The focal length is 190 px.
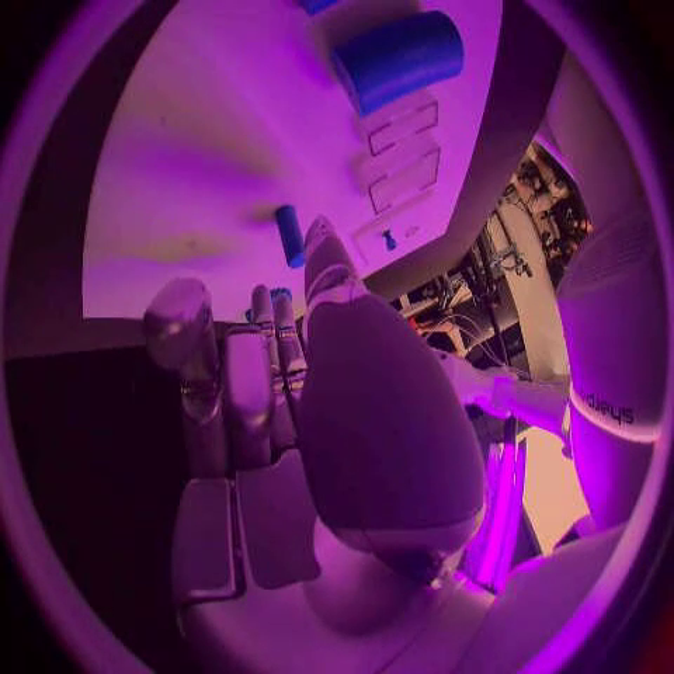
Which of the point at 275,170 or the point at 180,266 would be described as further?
the point at 180,266

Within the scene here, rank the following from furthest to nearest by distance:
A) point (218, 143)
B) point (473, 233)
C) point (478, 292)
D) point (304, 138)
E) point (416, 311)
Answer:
point (416, 311), point (478, 292), point (473, 233), point (304, 138), point (218, 143)

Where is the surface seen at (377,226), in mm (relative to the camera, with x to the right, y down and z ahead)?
(56, -109, 215)

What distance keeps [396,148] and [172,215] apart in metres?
0.164

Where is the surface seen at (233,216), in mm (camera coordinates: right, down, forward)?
(-76, -74, 124)

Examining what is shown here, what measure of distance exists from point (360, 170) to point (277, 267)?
12.8 centimetres

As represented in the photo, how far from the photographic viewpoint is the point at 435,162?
0.392 feet

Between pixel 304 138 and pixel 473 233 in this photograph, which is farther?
pixel 473 233

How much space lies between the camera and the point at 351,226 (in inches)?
7.80

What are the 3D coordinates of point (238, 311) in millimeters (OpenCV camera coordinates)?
(-140, -31, 262)

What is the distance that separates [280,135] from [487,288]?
2.476ft

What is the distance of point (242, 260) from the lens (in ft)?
0.572

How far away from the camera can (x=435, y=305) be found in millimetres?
1441

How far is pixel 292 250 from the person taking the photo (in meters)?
0.132

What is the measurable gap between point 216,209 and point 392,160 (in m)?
0.135

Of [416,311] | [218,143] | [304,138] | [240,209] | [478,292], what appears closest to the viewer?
[218,143]

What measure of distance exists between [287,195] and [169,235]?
0.312ft

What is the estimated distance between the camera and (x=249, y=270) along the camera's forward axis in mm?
194

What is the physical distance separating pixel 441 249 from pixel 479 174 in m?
0.231

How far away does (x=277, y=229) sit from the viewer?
0.160 meters

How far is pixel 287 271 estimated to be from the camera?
232mm

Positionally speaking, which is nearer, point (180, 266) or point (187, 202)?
point (187, 202)

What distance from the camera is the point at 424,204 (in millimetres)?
199
